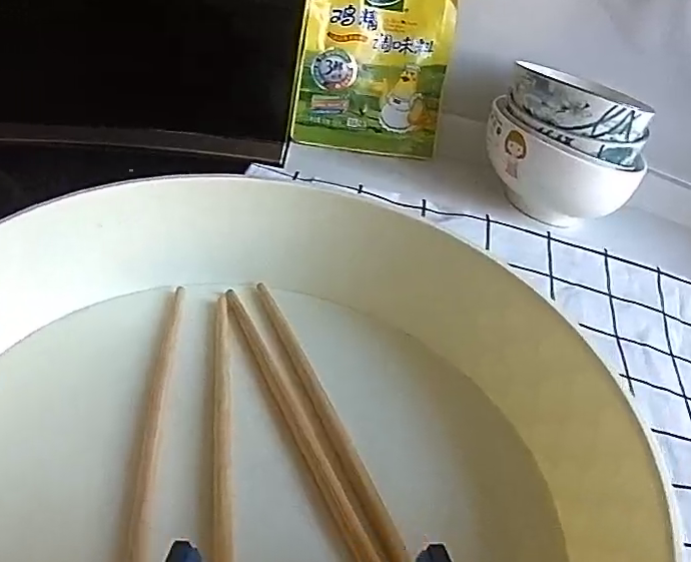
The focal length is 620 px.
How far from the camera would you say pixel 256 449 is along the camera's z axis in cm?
22.7

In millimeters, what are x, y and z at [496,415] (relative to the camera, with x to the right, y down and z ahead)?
(69, 59, 267)

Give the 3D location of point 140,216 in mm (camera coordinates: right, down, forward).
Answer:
(-92, -32, 269)

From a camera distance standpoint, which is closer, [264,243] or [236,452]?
[236,452]

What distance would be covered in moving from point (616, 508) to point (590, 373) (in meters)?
0.05

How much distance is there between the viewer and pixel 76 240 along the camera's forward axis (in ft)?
0.84

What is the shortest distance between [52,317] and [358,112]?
329mm

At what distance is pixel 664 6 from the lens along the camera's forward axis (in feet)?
1.55

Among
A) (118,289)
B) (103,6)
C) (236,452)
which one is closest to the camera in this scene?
(236,452)

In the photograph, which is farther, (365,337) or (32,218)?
(365,337)

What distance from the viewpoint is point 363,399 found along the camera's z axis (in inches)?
10.17

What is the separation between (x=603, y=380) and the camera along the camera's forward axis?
0.22m

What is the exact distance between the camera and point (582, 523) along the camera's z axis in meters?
0.21

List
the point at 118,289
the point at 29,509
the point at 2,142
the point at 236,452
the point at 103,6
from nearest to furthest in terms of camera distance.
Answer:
the point at 29,509 → the point at 236,452 → the point at 118,289 → the point at 103,6 → the point at 2,142

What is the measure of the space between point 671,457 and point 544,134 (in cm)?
24.7

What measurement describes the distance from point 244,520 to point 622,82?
516 mm

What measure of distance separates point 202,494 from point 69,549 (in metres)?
0.05

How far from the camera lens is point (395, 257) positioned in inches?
11.32

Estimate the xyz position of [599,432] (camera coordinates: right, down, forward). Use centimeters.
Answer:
(9.9, 5.5, 21.8)

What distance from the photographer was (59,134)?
1.550 feet

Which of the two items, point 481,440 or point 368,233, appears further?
point 368,233

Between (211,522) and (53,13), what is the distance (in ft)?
1.36

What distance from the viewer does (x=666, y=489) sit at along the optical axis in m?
0.18
